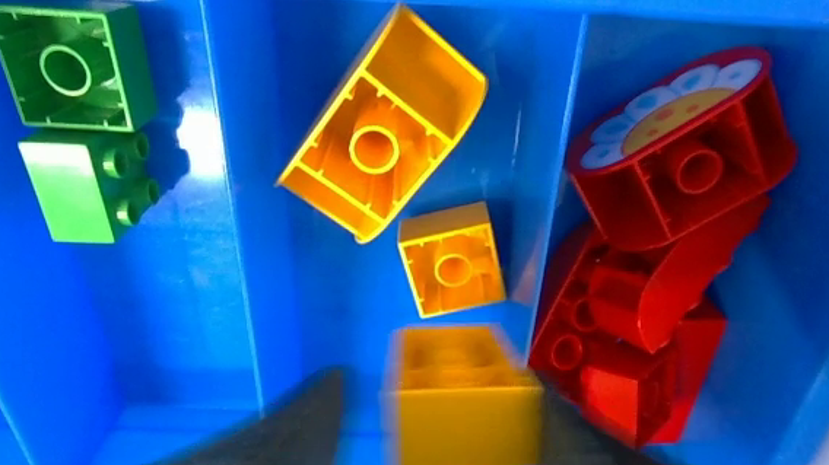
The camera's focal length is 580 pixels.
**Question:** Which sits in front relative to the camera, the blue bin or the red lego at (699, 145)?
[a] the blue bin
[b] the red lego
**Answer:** b

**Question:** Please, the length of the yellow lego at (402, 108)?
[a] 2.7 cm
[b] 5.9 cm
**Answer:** b

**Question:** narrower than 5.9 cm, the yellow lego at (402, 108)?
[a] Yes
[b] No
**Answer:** a

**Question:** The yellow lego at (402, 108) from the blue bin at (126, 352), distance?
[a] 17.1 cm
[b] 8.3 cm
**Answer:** a

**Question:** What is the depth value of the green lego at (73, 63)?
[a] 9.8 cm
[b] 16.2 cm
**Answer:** b

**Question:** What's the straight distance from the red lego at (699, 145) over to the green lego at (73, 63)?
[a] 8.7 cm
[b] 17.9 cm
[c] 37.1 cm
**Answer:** b

